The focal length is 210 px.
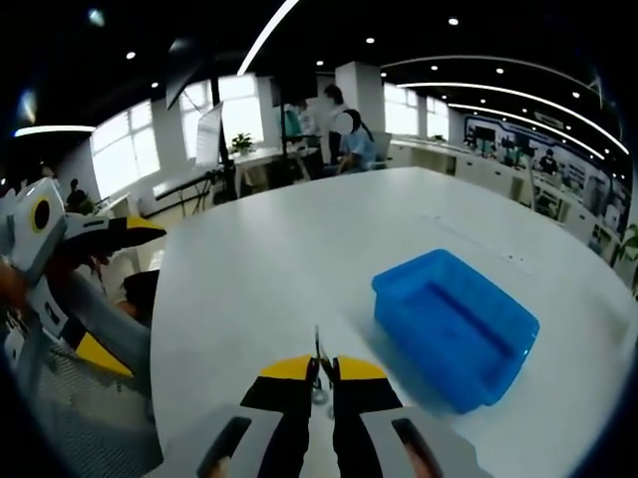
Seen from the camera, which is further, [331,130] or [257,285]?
[331,130]

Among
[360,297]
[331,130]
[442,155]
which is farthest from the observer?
[442,155]

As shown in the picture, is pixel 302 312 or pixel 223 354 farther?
pixel 302 312

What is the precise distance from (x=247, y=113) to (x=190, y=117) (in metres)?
1.154

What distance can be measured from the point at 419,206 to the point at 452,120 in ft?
21.197

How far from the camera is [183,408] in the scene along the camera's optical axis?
0.133 m

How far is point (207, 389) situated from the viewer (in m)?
0.158

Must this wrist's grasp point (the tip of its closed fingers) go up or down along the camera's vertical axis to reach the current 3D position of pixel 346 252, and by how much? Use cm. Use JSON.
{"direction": "up", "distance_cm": 6.4}

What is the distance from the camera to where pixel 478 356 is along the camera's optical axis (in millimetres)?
160

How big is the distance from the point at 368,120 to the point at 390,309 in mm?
3995

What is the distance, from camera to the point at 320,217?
1.553 feet

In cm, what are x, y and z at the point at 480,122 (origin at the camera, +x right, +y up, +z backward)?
(454.9, 373.6, -382.0)

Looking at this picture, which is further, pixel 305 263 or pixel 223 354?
pixel 305 263

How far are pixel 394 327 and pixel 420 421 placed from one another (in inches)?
6.16

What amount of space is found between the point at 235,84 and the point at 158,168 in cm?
225.0

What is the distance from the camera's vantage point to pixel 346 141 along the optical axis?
6.516ft

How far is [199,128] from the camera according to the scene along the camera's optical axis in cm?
72.9

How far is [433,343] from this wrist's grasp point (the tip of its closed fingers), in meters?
0.092

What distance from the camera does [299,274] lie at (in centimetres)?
31.0

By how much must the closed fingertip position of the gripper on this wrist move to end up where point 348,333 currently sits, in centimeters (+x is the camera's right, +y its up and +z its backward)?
(2.5, -2.4, -9.2)

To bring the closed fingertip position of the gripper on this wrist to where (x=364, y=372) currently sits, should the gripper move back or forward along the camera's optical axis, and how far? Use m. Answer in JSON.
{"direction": "back", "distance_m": 0.042}

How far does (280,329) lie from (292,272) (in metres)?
0.105

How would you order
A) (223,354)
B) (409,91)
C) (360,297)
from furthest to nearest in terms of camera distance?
(409,91)
(360,297)
(223,354)

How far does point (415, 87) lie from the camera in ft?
12.524

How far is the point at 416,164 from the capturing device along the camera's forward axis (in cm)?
267.3

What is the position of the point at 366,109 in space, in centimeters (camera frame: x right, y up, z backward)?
(80.6, 259.3, -307.0)

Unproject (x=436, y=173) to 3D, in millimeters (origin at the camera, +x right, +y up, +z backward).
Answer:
(565, 395, -876)
